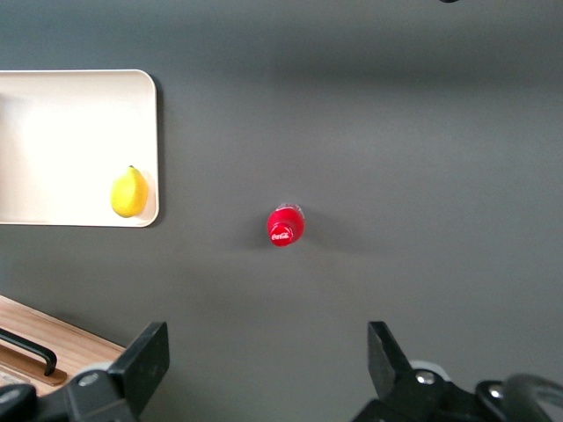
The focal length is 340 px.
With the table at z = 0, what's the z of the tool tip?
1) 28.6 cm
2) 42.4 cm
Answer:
2
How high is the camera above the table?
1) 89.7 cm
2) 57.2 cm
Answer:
2
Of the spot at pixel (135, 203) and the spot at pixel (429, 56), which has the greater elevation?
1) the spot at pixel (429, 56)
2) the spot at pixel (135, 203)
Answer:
2
